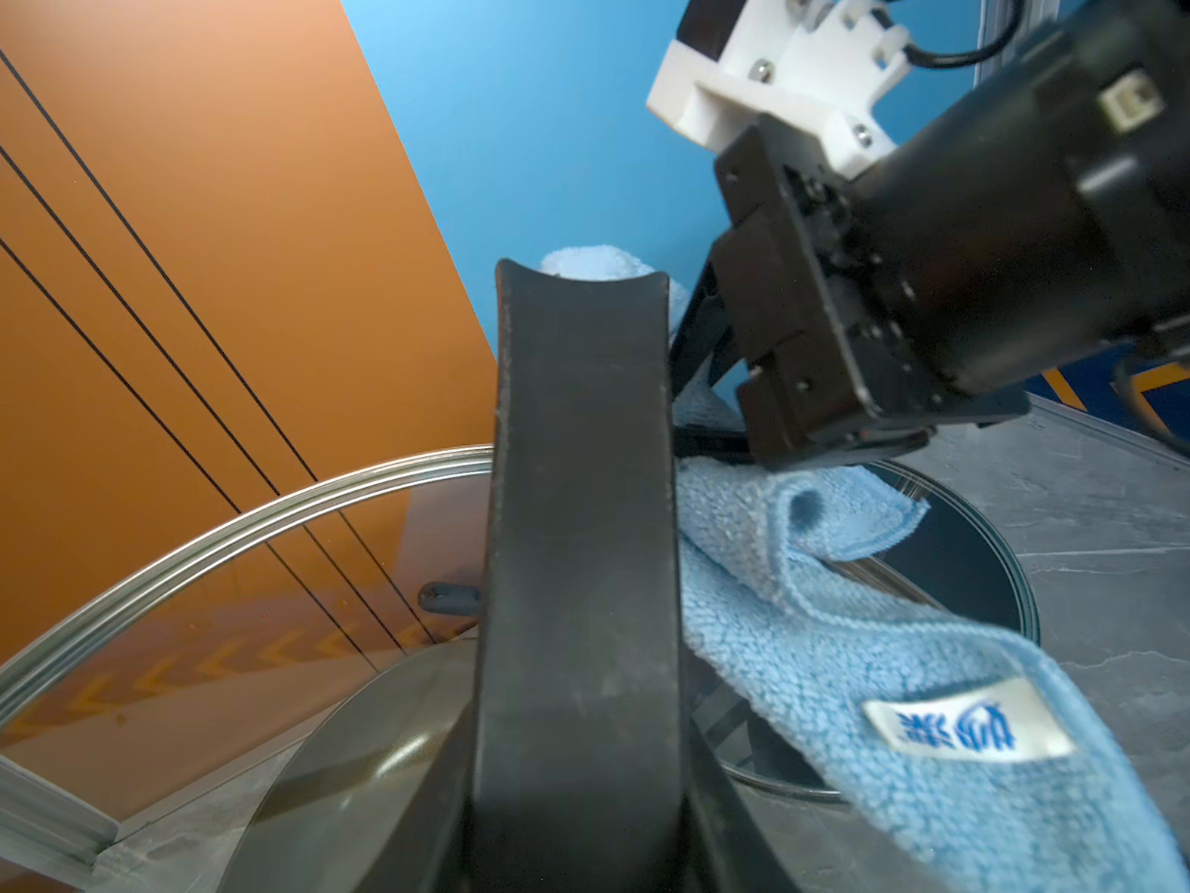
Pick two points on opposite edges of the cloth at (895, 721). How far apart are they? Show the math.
True size ≈ 4.9 cm
Edges: (831, 786), (990, 626)
Size in the image = √((990 − 831)² + (786 − 626)²) = 226 px
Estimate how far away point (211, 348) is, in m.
0.41
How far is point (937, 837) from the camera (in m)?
0.10
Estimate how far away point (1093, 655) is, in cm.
38.2
